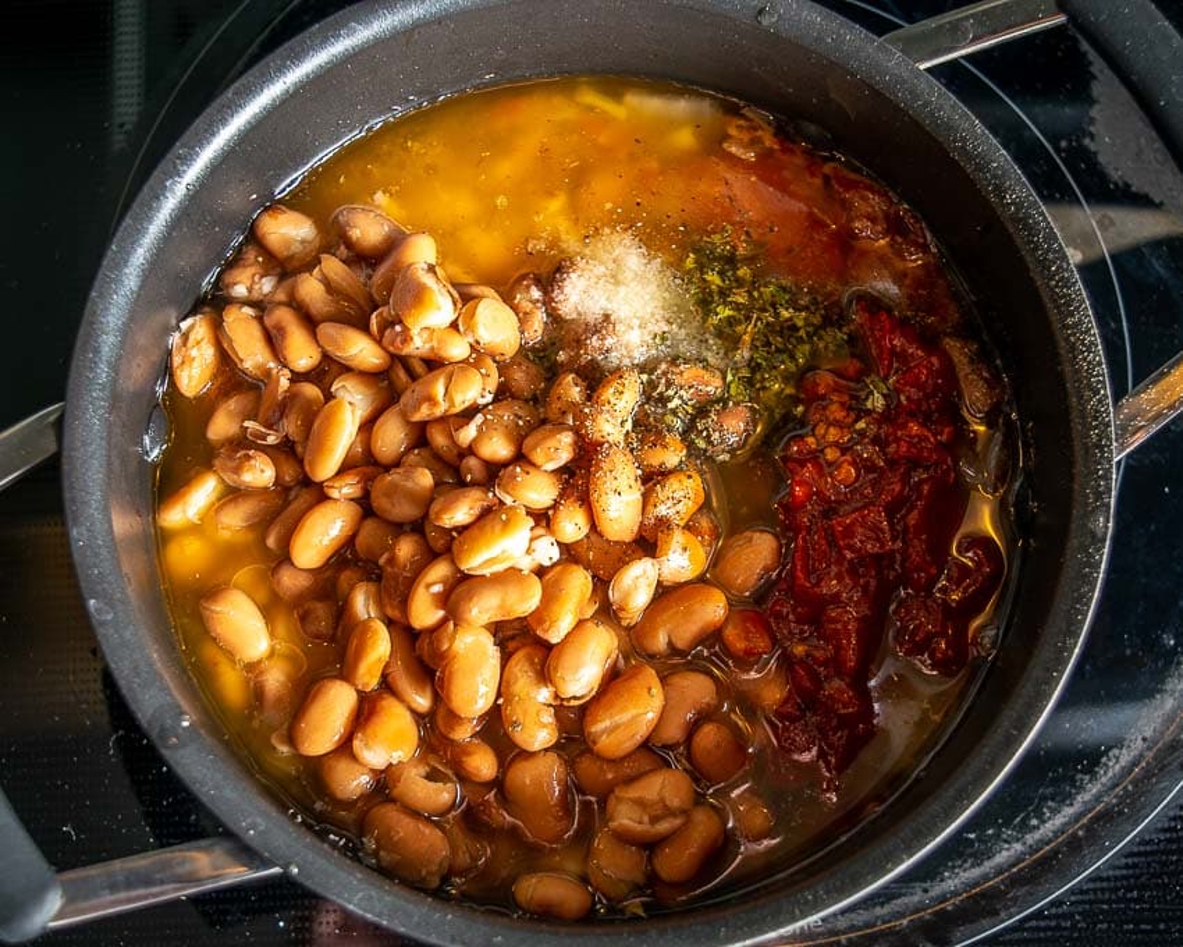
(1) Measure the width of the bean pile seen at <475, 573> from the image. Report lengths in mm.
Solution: 115 mm, roughly.
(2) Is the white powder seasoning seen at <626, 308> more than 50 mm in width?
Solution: no
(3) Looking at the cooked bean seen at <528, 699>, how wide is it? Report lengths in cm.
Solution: 1 cm wide.
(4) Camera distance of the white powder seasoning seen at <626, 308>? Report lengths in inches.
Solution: The depth is 14 in.
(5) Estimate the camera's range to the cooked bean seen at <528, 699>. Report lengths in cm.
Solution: It's 34 cm away.
